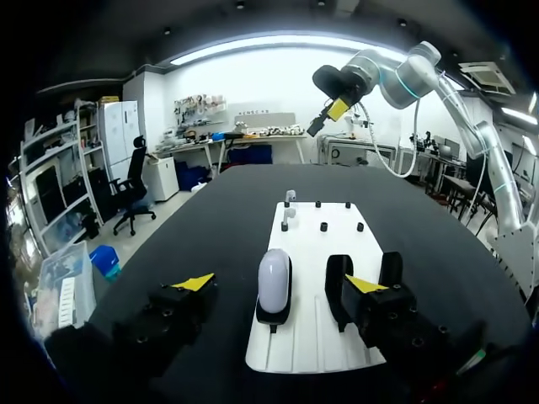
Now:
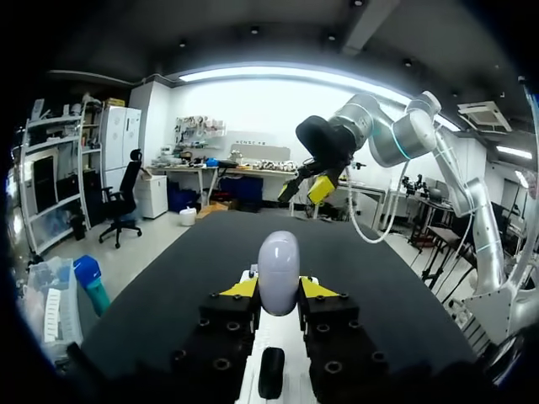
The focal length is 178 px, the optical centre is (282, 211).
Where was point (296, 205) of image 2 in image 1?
hidden
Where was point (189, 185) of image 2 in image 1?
[197, 163]
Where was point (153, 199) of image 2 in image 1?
[163, 182]
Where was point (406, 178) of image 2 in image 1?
[415, 135]
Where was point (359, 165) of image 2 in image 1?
[366, 123]
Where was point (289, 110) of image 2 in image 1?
[288, 76]
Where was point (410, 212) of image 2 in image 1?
[422, 170]
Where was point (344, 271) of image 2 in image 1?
[374, 201]
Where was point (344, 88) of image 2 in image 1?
[343, 50]
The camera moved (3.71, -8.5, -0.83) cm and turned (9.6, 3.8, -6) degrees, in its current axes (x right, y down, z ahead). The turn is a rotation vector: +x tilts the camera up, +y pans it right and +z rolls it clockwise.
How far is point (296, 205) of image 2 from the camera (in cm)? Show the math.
In image 1: hidden, so can't triangulate
Depth by eye ≈ 325.9 cm
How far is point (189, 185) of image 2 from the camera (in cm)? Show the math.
In image 1: (197, 163)
Lens distortion: too large to triangulate
Depth by eye ≈ 296.0 cm
